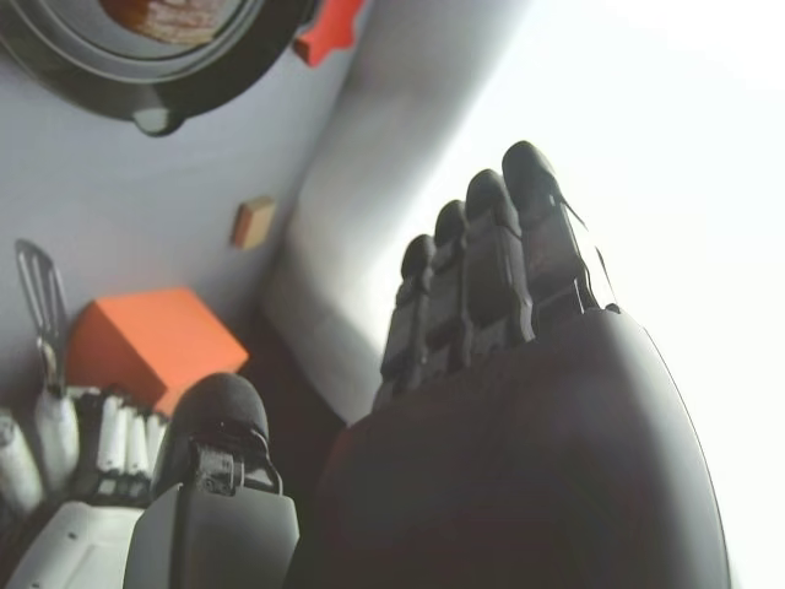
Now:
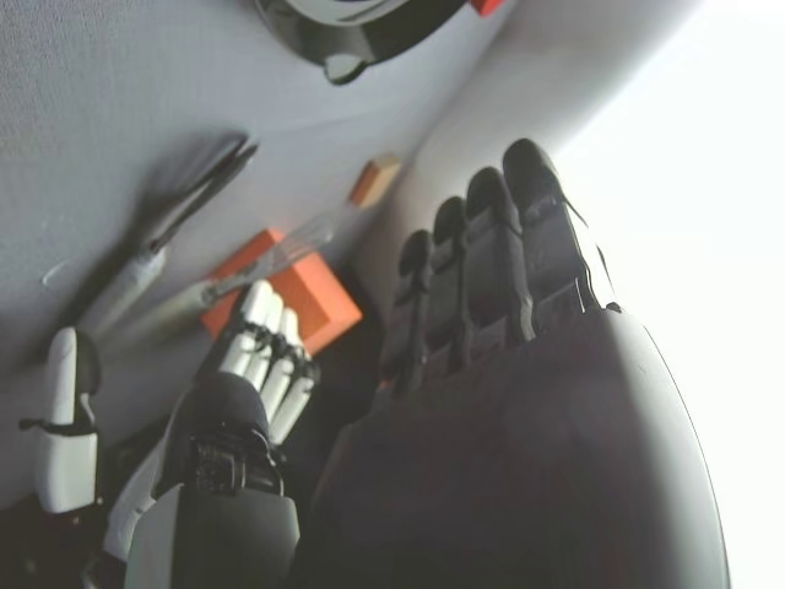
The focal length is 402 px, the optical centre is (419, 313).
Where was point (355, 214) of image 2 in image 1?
[240, 255]
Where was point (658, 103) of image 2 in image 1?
[495, 135]
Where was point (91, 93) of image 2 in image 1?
out of view
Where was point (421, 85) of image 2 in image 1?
[274, 131]
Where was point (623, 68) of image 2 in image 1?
[460, 105]
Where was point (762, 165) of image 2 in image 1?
[592, 182]
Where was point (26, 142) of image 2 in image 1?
out of view
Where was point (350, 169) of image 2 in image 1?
[218, 214]
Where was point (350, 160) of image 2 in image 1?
[214, 205]
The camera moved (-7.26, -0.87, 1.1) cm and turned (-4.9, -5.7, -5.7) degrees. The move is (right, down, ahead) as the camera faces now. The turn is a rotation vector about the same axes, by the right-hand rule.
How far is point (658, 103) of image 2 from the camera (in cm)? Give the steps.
Same point in image 1: (495, 135)
Lens distortion: small
Without the rotation = (495, 135) rotated by (4.9, 5.7, 5.7) degrees = (562, 98)
Shift in x = 562 - 658 = -96 px
Pixels from centre = 562 - 419 = 143 px
Depth = (focal length × move right - pixels from centre × move ahead) / shift = (402 × (-7.26) - 143 × 1.1) / (-96) = (-2918.52 - 157.3) / (-96) = -3075.82 / (-96) = 32.0 cm
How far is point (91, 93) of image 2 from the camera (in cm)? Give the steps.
Same point in image 1: out of view, so can't triangulate
Depth by eye ≈ 16.5 cm
